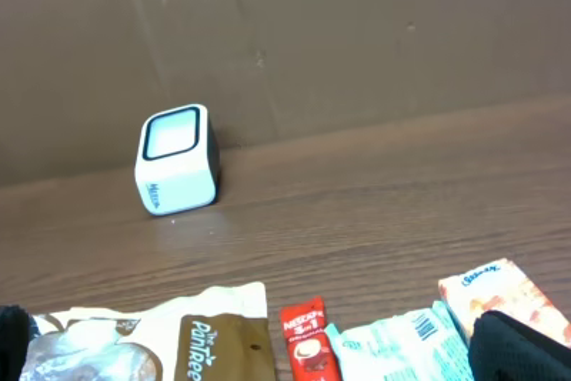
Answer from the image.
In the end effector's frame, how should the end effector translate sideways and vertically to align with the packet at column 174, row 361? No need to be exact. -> To line the gripper up with the packet at column 174, row 361 in its own frame, it should move 5cm left and 18cm down.
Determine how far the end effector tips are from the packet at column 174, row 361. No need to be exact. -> Measured from the fingertips, the packet at column 174, row 361 is 24cm away.
